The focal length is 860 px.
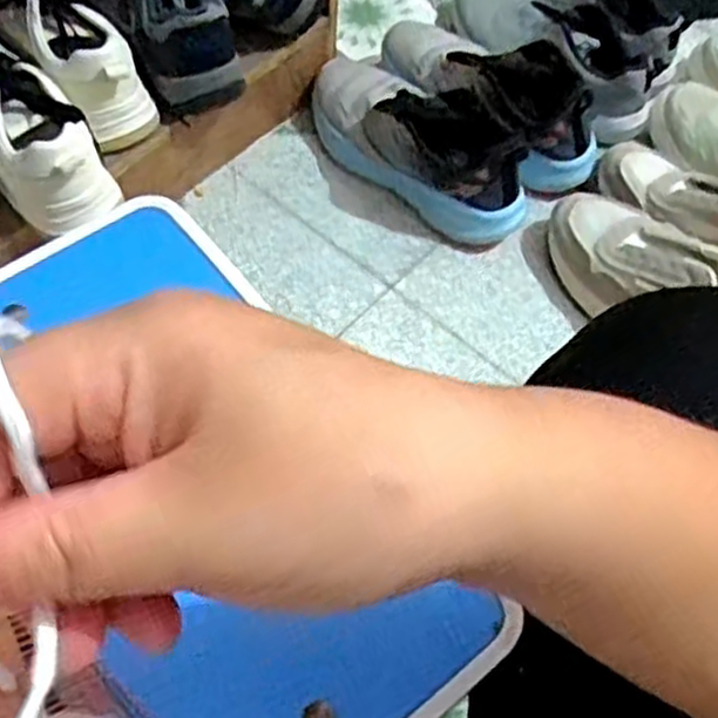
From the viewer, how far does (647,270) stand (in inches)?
32.32

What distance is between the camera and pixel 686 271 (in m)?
0.804

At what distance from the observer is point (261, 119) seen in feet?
3.163

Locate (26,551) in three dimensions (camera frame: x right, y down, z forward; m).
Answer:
(-0.061, 0.035, 0.158)

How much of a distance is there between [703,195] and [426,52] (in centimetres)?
35.0

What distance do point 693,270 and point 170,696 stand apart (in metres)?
0.676

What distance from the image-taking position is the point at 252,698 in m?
0.275

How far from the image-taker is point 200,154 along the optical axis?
910 millimetres

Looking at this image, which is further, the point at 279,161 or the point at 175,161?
the point at 279,161

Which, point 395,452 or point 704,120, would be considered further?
point 704,120

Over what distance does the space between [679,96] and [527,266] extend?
28.2cm

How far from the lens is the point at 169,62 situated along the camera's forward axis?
2.656 feet

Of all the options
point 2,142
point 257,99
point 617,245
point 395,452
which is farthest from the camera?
point 257,99

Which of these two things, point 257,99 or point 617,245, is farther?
point 257,99

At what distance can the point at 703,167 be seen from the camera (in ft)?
3.114

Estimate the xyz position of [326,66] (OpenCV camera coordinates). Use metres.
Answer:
(-0.036, -0.327, 0.956)

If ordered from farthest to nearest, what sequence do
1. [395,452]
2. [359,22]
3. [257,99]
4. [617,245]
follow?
[359,22] → [257,99] → [617,245] → [395,452]

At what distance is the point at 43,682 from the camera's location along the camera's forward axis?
6.50 inches

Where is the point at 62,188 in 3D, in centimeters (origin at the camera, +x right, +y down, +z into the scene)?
(-25.2, -14.6, 73.0)

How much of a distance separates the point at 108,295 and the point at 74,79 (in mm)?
477

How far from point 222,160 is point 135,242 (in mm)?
613

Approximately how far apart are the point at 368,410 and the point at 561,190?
0.825 metres

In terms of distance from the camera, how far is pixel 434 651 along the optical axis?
28.4 cm
